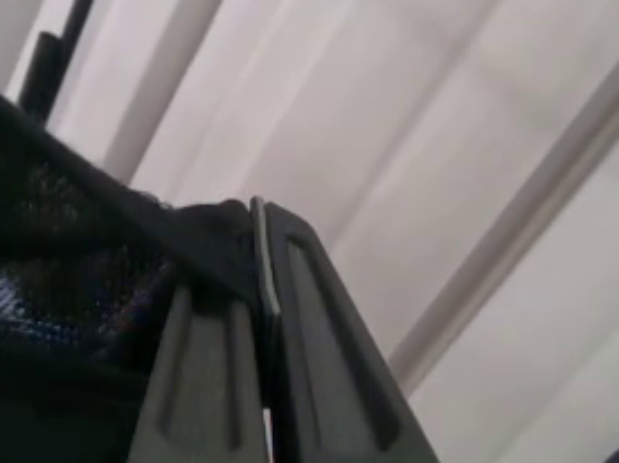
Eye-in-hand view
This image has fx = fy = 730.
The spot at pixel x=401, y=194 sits forty-one inches from the camera.
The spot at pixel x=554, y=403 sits thirty-nine inches from the camera.
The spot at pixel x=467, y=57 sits thirty-nine inches from the camera.
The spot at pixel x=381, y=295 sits forty-two inches from the camera.
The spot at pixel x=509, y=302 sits thirty-nine inches from the camera.
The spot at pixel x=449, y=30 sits thirty-nine inches from the camera.
